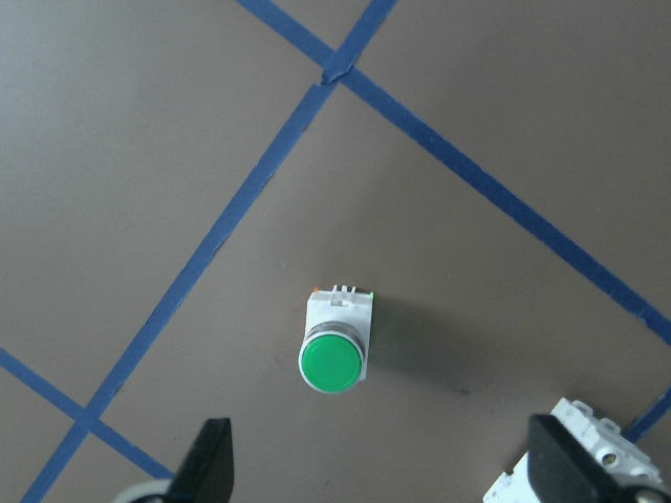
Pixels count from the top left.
Prompt: Compare the surface at (286, 373) with the white boxy circuit breaker located at (609, 445): which one is closer to the camera?
a) the surface at (286, 373) b) the white boxy circuit breaker located at (609, 445)
Response: b) the white boxy circuit breaker located at (609, 445)

Prompt: Where along the depth axis is the surface at (427, 211), counting from the camera?
a) 42 mm b) 245 mm c) 76 mm d) 136 mm
Response: b) 245 mm

Prompt: Looking at this photo, what's the depth of the surface at (239, 78)?
a) 241 mm b) 145 mm
Response: a) 241 mm

